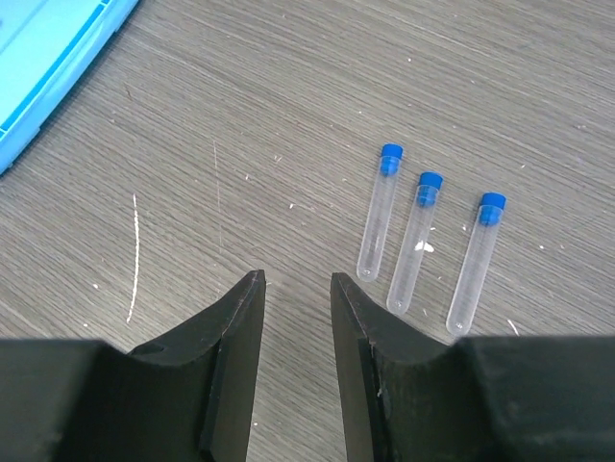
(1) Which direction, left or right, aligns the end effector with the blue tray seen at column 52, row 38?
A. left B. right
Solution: A
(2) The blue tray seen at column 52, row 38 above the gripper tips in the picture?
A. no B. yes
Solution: B
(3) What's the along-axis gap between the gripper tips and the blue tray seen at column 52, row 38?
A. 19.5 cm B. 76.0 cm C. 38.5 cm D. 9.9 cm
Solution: A
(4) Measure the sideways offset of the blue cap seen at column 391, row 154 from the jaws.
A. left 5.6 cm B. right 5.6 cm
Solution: B
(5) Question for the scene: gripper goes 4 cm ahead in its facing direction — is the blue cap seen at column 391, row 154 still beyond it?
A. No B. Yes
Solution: B
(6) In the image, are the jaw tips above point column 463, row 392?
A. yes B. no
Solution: A
